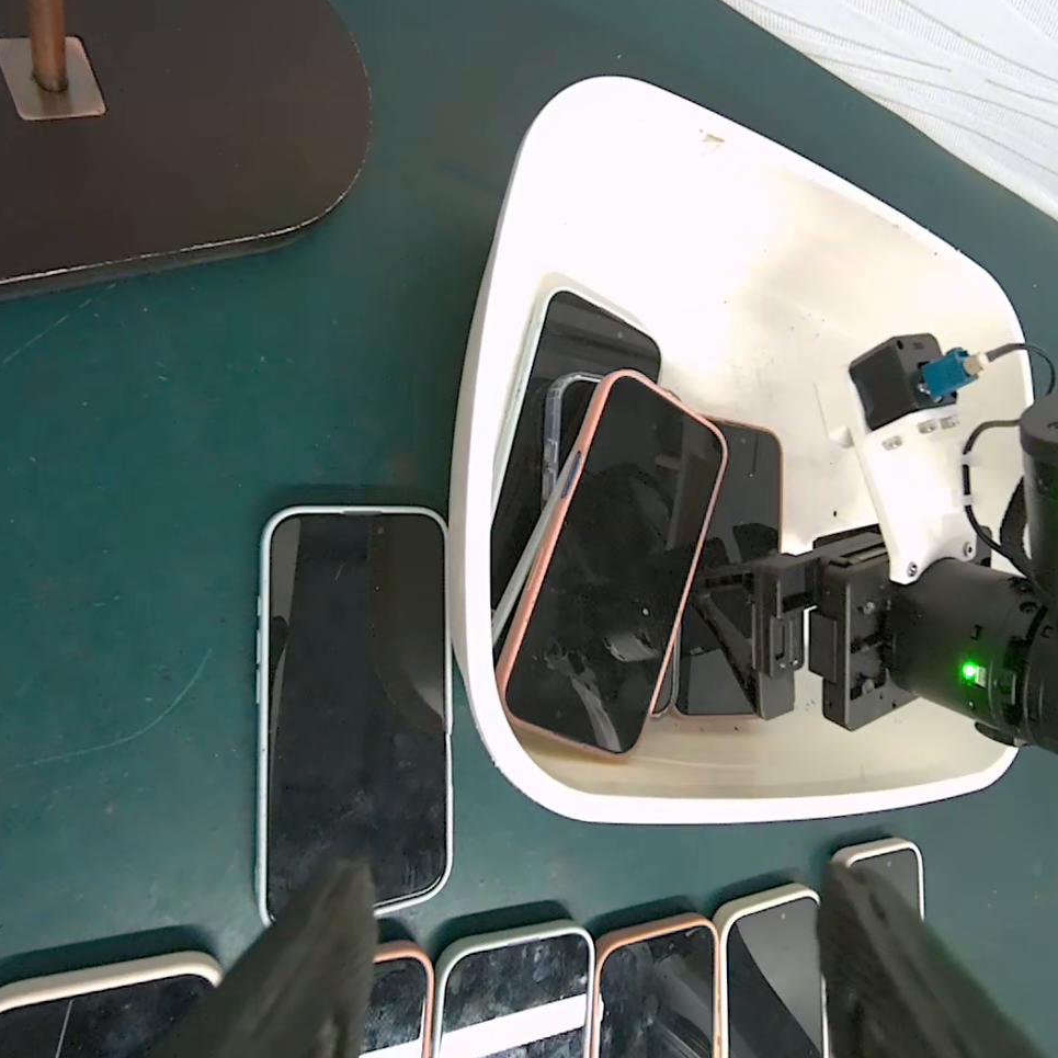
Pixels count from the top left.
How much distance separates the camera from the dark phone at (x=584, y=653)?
0.303 meters
